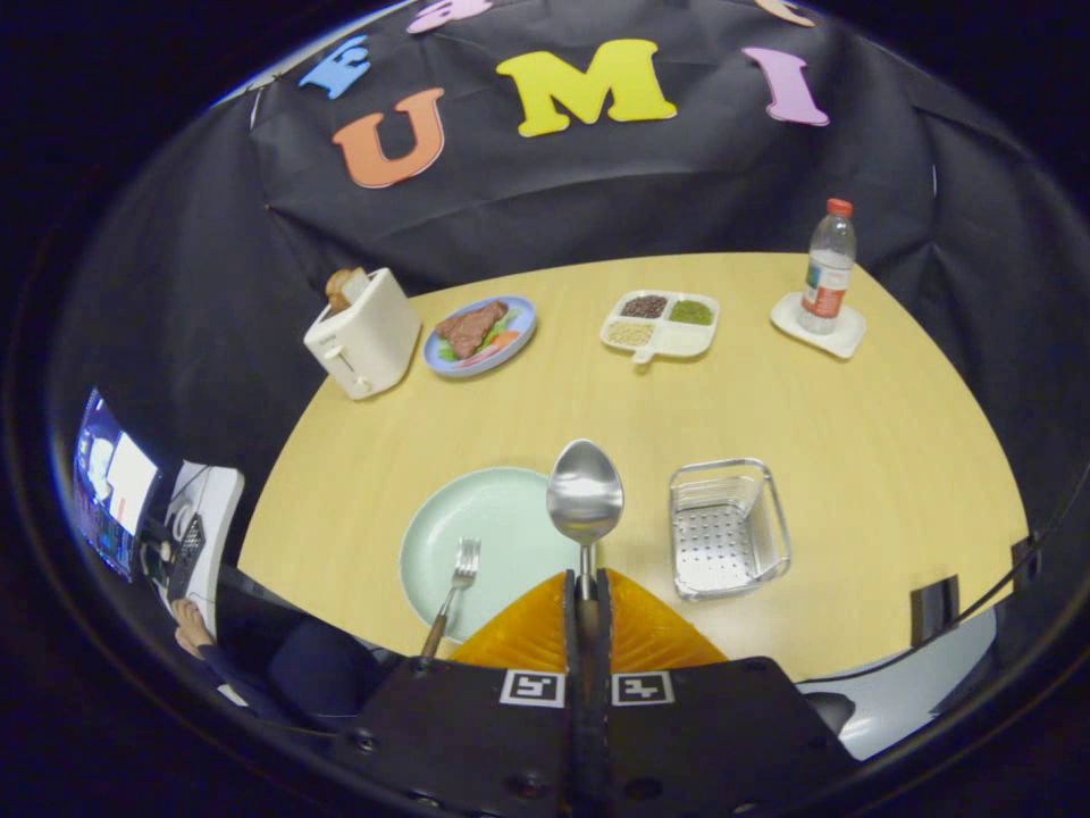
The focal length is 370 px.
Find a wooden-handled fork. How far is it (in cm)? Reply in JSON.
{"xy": [460, 581], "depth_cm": 30.1}
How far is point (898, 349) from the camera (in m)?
0.404
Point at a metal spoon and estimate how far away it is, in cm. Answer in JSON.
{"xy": [585, 500], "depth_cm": 15.1}
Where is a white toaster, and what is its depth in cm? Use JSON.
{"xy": [363, 335], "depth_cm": 44.8}
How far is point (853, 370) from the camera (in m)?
0.397
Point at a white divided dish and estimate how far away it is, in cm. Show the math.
Location: (661, 323)
Opposite edges: (603, 325), (716, 330)
Apparent span = √((716 - 603)² + (330 - 325)²) = 113 px
True span ≈ 16.1 cm
Depth = focal length × true span / apparent span = 370 × 16.1 / 113 = 52.7 cm
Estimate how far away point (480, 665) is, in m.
0.070
